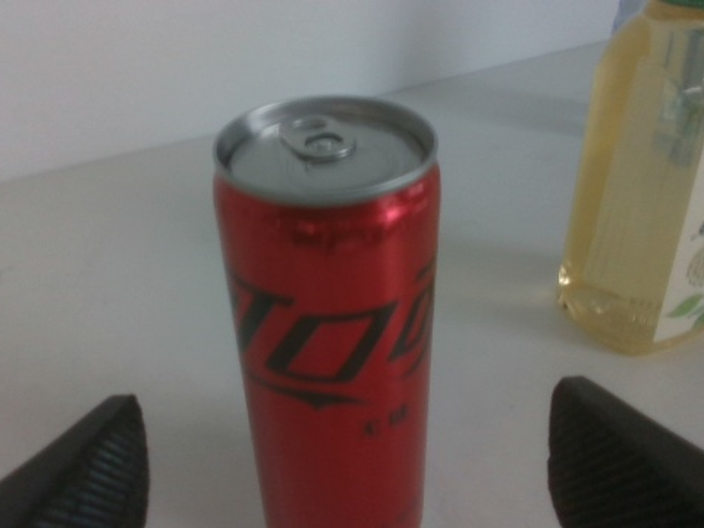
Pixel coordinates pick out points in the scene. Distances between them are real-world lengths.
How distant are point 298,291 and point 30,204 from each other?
0.38m

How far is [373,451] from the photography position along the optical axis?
0.17 metres

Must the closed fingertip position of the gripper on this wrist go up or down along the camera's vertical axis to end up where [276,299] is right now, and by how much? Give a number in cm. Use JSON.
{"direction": "up", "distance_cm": 2.1}

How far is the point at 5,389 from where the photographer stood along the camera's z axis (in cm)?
30.4

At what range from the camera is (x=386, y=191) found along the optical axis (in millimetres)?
140

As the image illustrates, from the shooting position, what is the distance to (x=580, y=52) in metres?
0.65

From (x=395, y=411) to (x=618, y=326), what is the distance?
179 mm

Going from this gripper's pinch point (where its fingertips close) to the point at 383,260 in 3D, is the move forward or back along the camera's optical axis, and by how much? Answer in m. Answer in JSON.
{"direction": "forward", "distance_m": 0.024}

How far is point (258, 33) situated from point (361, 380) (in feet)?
1.38

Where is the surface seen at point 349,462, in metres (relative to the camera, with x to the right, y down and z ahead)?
(-0.001, 0.052, 0.173)

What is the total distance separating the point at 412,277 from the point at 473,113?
41.6 centimetres

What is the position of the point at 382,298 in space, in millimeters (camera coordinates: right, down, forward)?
(7, 8, 147)

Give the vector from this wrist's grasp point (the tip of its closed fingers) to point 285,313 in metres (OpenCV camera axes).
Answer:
(-0.016, -0.018, 0.026)

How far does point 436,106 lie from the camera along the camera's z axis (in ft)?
1.83

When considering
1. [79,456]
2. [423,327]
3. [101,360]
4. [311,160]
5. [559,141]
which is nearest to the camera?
[79,456]

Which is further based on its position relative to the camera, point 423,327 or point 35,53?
point 35,53

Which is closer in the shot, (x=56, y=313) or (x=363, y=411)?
(x=363, y=411)

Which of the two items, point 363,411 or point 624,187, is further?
point 624,187

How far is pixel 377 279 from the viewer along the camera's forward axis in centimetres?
14.3

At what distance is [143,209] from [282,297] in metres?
0.33

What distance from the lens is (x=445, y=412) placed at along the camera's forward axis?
0.928 ft

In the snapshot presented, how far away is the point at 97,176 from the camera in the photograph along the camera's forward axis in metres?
0.49

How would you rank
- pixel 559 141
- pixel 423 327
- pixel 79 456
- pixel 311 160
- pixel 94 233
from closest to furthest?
1. pixel 79 456
2. pixel 311 160
3. pixel 423 327
4. pixel 94 233
5. pixel 559 141

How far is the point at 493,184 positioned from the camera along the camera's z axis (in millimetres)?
447

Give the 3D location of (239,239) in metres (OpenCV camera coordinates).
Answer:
(-0.024, -0.005, 0.141)

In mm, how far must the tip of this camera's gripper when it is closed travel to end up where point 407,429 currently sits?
67

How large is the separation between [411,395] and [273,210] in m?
0.07
